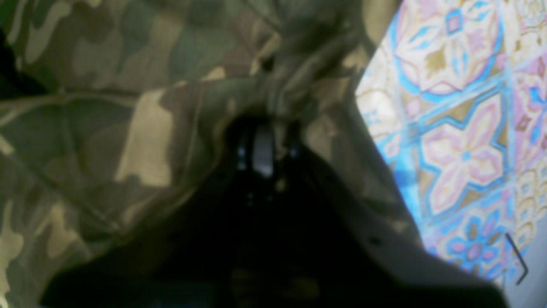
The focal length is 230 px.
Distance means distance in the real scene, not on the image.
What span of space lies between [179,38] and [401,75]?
0.119m

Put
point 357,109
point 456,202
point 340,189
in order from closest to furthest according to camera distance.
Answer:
point 340,189 → point 357,109 → point 456,202

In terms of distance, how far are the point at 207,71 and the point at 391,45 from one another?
0.099 metres

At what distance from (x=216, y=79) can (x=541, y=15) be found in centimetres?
21.4

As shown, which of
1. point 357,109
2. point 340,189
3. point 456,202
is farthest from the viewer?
point 456,202

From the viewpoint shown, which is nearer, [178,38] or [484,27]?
[178,38]

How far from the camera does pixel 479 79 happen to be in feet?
0.489

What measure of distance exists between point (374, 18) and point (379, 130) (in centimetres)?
5.9

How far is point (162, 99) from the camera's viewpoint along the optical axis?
101 millimetres

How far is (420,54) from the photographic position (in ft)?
0.440

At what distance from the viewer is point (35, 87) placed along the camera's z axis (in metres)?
0.096

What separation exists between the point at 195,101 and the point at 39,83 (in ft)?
0.206

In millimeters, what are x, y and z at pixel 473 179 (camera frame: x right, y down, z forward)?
(146, 18, 171)

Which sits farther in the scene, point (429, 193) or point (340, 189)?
point (429, 193)

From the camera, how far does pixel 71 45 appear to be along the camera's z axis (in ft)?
0.305

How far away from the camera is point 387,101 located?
13.8cm

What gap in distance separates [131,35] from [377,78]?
0.397ft

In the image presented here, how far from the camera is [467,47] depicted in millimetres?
140

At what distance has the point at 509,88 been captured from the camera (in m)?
0.157

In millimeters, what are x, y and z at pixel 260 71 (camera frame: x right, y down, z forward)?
(-7, -37, 105)

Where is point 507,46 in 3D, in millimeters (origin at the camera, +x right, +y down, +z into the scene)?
(150, -70, 148)

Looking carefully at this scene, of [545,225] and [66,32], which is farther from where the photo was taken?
[545,225]

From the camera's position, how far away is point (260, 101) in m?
0.108
